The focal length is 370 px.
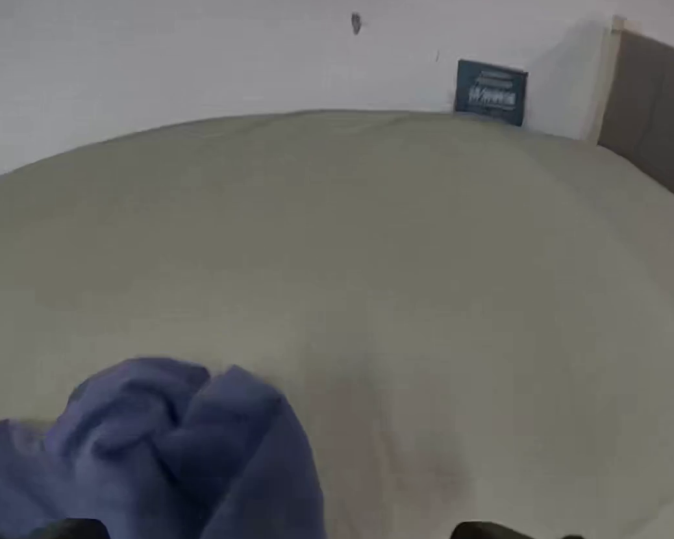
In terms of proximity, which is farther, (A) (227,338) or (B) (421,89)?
(B) (421,89)

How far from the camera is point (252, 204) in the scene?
0.383 metres

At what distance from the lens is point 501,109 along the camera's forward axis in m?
0.792

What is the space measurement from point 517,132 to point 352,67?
0.353 m

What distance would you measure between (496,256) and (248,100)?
63.2cm

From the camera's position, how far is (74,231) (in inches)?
14.17

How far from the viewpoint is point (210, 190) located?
415mm

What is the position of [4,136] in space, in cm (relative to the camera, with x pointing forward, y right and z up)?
(64.0, -78.9, 39.7)

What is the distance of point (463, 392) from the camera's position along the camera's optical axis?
211 mm

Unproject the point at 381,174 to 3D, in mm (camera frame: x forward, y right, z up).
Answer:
(447, 55, 117)

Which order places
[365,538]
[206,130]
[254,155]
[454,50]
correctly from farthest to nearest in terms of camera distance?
[454,50] > [206,130] > [254,155] > [365,538]

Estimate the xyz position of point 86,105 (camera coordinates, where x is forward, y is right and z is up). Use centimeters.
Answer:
(66.4, -53.4, 40.6)

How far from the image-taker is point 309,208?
1.230 feet

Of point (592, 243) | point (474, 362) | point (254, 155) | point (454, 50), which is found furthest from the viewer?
point (454, 50)

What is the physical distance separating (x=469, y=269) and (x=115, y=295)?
0.298 metres

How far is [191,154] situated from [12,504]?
0.504 metres

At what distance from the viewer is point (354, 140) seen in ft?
1.799

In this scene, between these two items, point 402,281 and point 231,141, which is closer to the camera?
point 402,281

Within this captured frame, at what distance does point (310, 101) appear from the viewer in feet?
2.487

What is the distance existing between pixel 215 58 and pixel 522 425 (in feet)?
2.611

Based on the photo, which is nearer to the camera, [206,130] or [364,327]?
[364,327]

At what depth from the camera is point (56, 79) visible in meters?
0.608

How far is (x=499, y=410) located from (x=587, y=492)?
77 mm
